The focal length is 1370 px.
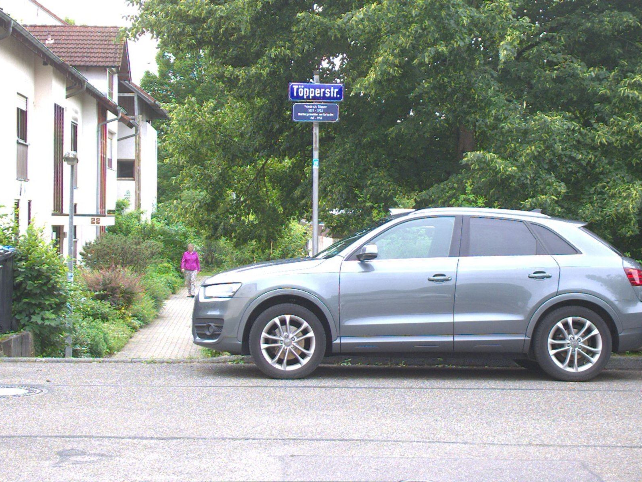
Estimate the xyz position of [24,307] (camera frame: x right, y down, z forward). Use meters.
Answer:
(-3.62, 0.81, 16.71)

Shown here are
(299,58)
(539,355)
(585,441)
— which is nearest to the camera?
(585,441)

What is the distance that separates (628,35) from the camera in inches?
714

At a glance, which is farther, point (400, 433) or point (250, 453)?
point (400, 433)

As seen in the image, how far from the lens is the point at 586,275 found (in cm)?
1250

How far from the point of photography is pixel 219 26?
55.5ft

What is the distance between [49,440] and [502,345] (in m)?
4.86

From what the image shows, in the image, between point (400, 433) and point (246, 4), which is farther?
point (246, 4)

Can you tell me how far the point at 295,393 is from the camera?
11.4 metres

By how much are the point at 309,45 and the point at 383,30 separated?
1.42 meters

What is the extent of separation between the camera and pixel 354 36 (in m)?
16.1

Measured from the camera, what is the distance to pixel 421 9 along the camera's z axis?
1459 centimetres

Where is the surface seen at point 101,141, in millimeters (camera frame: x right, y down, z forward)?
(-7983, -3592, 49821)

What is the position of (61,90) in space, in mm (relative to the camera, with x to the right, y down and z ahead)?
(-7298, -4198, 38452)

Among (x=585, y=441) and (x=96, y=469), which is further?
(x=585, y=441)

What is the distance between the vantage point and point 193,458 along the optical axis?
8444 mm

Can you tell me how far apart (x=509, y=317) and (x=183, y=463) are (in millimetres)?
4988

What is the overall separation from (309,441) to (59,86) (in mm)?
30824

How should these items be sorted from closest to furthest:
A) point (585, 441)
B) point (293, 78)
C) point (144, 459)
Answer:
point (144, 459), point (585, 441), point (293, 78)

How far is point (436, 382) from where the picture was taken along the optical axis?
40.8 feet

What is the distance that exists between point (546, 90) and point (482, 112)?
1.45 m

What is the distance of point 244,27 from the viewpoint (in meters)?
16.6

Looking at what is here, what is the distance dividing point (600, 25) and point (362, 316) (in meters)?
6.72
